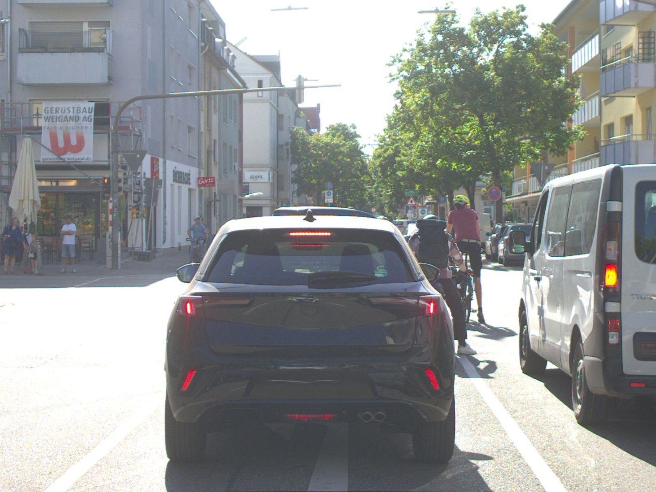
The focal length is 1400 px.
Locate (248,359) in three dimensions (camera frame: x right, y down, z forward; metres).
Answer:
(-0.47, 0.66, 8.27)

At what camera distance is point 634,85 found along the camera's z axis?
51.6 m

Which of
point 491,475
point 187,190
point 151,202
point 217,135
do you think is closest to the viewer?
point 491,475

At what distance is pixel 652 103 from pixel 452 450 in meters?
47.3

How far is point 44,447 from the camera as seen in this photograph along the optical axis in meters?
9.31

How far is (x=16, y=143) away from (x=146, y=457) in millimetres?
43411

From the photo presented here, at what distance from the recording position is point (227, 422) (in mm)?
8149

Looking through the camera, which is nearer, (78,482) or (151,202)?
(78,482)

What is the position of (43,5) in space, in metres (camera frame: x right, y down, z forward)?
(-10.18, -8.54, 50.15)

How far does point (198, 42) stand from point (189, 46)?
9.91ft

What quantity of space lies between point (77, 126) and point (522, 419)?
39157 mm

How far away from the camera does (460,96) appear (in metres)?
59.2

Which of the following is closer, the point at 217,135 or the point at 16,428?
the point at 16,428

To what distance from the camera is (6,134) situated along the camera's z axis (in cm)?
5103

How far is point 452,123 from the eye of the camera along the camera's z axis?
2441 inches

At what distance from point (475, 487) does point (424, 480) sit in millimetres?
330

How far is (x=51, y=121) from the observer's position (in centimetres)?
5113

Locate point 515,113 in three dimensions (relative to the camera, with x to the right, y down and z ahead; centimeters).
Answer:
(775, -544, 5816)

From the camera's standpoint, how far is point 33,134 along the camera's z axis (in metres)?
49.6

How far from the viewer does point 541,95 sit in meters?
56.3

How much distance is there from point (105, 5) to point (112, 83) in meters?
2.98

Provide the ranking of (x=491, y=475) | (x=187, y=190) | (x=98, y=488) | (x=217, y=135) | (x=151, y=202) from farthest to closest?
(x=217, y=135) → (x=187, y=190) → (x=151, y=202) → (x=491, y=475) → (x=98, y=488)

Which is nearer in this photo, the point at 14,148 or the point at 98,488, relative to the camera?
the point at 98,488
